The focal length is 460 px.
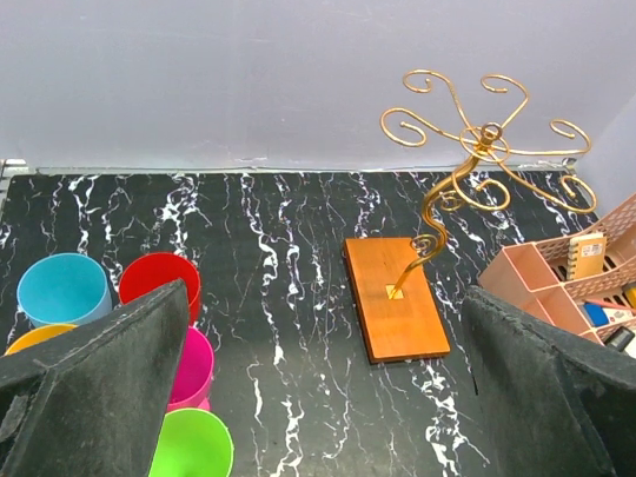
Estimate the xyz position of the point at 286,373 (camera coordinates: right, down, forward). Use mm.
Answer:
(-42, 184, 628)

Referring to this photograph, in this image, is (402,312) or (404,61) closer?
(402,312)

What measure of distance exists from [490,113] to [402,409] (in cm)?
60.1

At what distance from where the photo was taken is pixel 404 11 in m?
0.70

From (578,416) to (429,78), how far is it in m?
0.81

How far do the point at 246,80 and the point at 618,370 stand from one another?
73.8cm

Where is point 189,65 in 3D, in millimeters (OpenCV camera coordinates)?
(-196, -263, 702)

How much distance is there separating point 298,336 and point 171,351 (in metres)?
0.54

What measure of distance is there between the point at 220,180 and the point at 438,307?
1.417ft

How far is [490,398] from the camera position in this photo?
0.12 meters

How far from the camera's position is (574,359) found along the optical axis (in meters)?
0.08

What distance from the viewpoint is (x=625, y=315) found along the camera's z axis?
77.3cm

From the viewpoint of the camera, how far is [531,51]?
807mm

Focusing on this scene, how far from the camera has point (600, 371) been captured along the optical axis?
0.08 meters

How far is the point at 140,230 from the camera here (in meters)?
0.73

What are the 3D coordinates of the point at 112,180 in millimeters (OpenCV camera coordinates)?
(-345, -97, 779)

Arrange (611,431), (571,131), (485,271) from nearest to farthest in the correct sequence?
1. (611,431)
2. (485,271)
3. (571,131)

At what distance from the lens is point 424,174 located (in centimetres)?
93.6

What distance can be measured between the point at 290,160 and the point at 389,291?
330mm

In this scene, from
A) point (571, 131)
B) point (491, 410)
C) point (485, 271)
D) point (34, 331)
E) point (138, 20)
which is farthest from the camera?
point (571, 131)

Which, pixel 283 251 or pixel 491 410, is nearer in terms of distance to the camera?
pixel 491 410

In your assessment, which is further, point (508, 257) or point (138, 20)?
point (508, 257)

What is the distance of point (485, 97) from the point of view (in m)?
0.87
